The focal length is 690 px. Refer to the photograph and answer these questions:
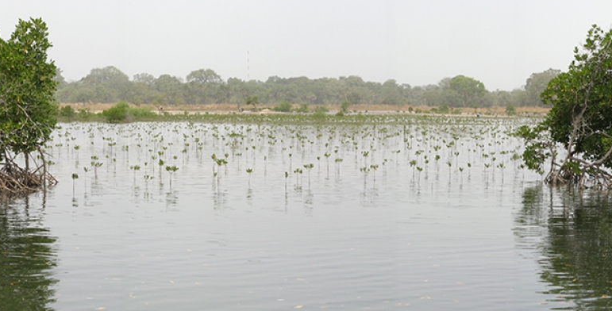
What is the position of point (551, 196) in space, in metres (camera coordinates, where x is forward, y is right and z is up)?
(27.34, 9.75, -1.63)

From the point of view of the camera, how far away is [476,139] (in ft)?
174

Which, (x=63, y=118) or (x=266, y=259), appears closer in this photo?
(x=266, y=259)

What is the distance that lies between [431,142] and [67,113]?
46028 mm

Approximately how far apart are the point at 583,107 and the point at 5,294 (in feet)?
74.7

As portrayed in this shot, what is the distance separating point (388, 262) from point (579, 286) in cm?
416

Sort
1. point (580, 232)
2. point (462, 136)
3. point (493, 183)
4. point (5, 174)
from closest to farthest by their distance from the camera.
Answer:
point (580, 232)
point (5, 174)
point (493, 183)
point (462, 136)

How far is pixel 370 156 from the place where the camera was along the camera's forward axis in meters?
42.5

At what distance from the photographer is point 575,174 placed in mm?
30213

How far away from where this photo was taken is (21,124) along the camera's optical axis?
2461 cm

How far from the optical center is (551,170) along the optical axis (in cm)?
3048

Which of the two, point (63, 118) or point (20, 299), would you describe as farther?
point (63, 118)

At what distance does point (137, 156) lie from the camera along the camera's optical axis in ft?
136

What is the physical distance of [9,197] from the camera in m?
25.6

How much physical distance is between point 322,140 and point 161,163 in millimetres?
25865

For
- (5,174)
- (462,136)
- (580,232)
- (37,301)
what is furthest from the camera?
(462,136)

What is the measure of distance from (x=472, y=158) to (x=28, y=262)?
103 feet

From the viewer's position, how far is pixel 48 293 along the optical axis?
1326 centimetres

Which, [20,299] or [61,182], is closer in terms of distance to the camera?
[20,299]

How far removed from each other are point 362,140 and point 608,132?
92.0ft

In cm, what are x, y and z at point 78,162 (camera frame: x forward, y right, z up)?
(3838, -1272, -38)

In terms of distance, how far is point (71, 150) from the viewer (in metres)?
45.0

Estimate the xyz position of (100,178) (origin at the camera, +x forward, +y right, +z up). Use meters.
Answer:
(31.79, -9.50, -1.05)
